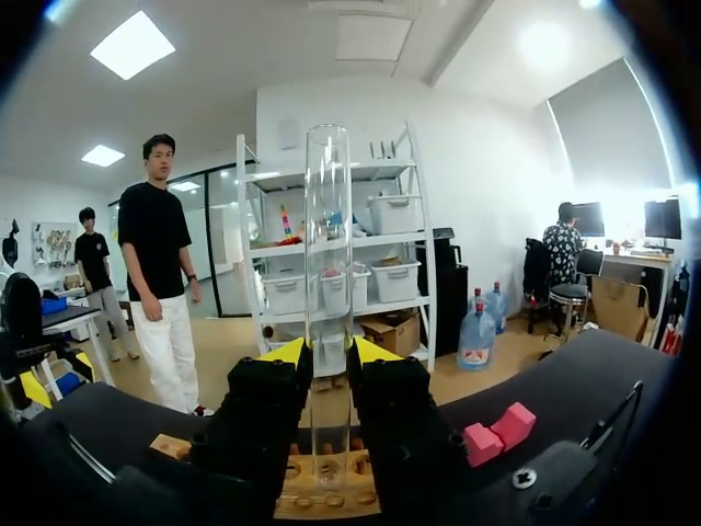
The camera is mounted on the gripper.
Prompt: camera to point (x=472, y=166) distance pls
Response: 70.0 in.

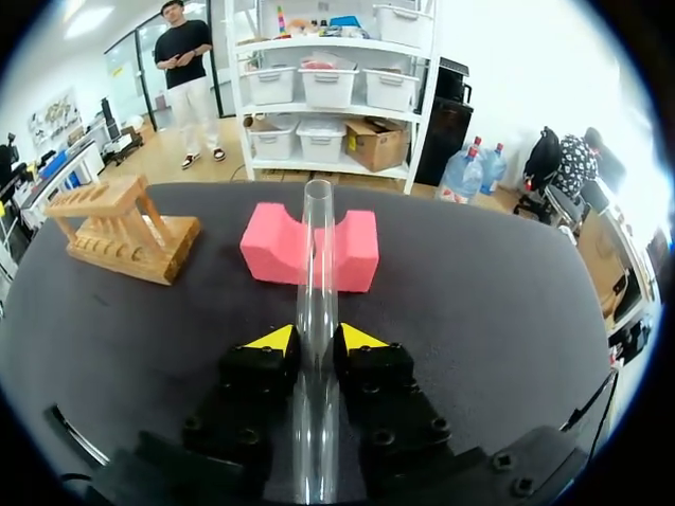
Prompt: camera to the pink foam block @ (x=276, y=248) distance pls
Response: 5.3 in.

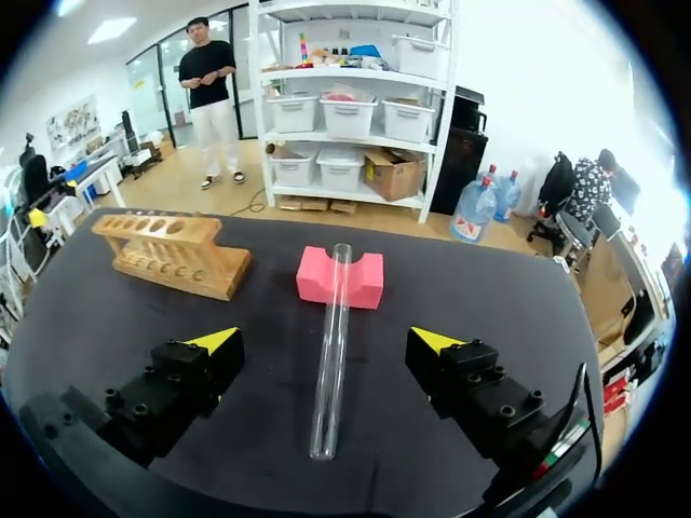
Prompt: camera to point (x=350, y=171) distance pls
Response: 55.5 in.

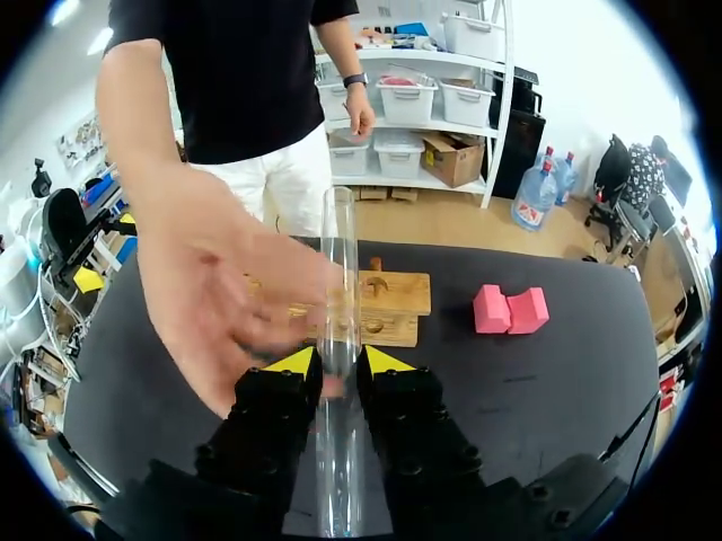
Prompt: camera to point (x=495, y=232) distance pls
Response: 51.3 in.

